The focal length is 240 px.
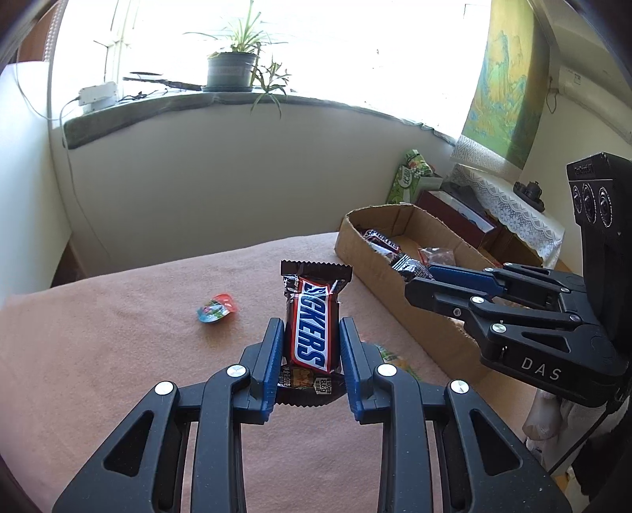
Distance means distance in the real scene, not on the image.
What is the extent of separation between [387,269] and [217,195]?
562 mm

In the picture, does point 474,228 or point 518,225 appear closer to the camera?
point 474,228

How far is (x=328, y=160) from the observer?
74.8 cm

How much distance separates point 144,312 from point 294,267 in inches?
7.56

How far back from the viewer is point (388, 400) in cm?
6.8

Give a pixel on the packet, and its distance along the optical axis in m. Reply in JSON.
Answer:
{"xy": [409, 266], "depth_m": 0.154}

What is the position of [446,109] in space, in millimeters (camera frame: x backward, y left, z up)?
(-1677, -1257, 1428)

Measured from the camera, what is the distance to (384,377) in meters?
0.074

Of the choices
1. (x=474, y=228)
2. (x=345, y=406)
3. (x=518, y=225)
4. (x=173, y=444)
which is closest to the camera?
(x=173, y=444)

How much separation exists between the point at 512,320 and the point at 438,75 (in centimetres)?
233.4

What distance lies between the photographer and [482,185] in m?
0.971

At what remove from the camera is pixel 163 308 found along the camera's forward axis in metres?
0.226

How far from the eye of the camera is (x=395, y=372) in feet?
0.252

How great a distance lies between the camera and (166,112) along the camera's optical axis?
0.425 metres

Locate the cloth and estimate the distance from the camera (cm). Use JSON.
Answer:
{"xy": [118, 354], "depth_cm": 17.1}

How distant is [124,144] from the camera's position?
0.412 meters

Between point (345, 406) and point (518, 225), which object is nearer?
point (345, 406)

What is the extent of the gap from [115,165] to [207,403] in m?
0.658

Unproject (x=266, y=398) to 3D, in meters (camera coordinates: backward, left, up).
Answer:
(-0.071, 0.015, -0.046)

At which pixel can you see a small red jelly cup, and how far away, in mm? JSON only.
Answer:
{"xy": [217, 310], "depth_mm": 219}
